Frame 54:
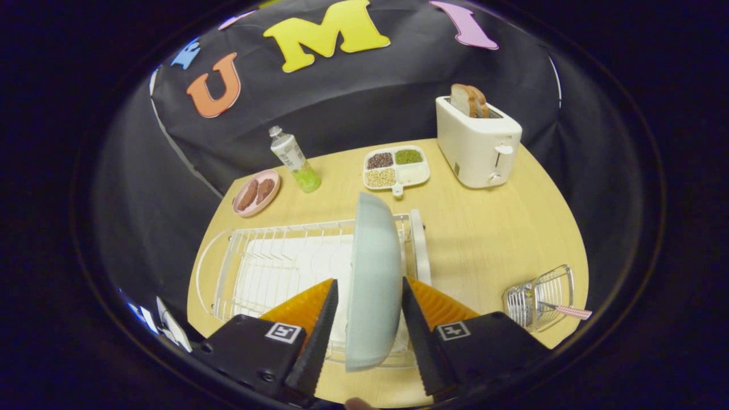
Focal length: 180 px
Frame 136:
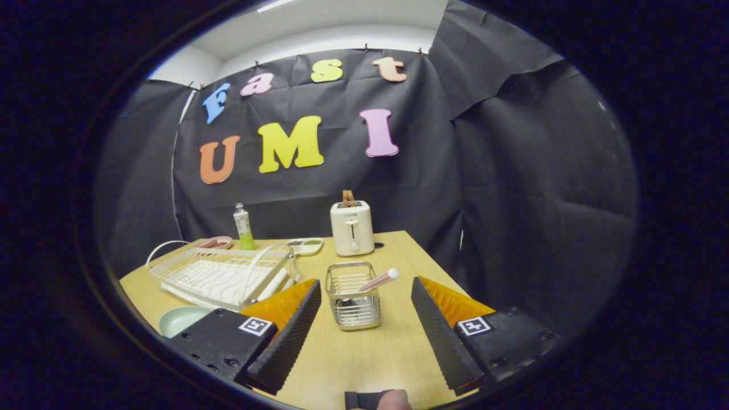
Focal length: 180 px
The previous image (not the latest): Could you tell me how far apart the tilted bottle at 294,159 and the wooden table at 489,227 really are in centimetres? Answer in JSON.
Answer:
{"estimate_cm": 43.3}
